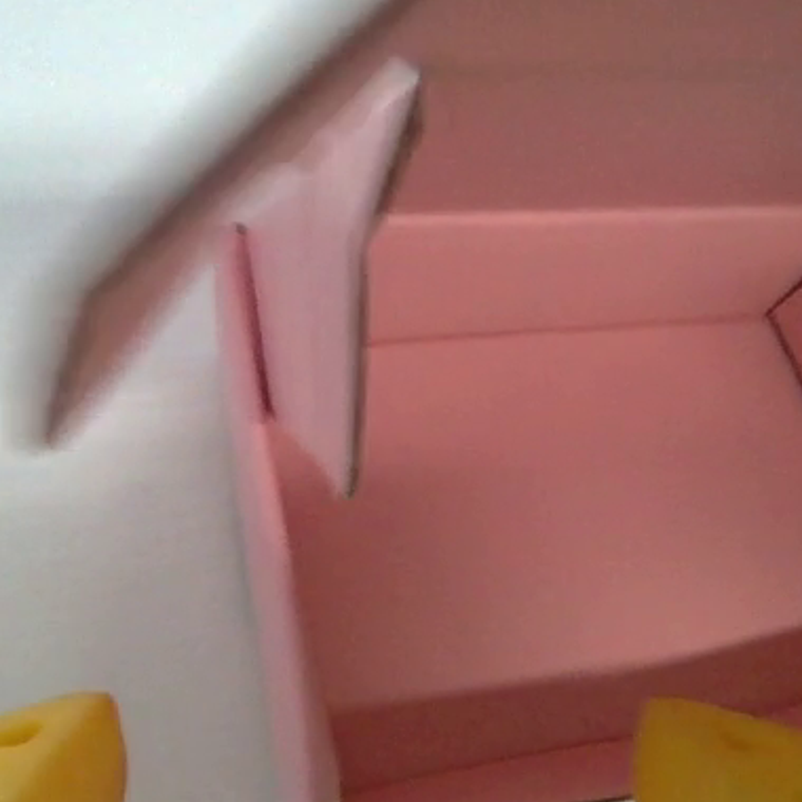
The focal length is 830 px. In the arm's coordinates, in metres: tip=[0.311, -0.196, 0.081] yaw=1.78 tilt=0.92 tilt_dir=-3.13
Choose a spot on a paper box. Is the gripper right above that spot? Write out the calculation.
Paper box: pixel (600, 497)
Going straight down, the gripper lands at: (302, 770)
Offset right in the image ~ 0.067 m
Offset up in the image ~ 0.061 m
Image right, in the arm's axes = (cos(yaw), sin(yaw)) = (cos(1.78), sin(1.78)) = (-0.208, 0.978)
Image up, in the arm's axes = (-sin(yaw), cos(yaw)) = (-0.978, -0.208)
Move = offset right * image right + offset up * image up = 0.067 * (-0.208, 0.978) + 0.061 * (-0.978, -0.208) = (-0.074, 0.053) m
New position = tip + move = (0.311, -0.196) + (-0.074, 0.053) = (0.237, -0.143) m
Length of the move = sqrt((-0.074)**2 + 0.053**2) = 0.091 m
Lined up (within 0.02 m)? 0.091 >= 0.02, so no
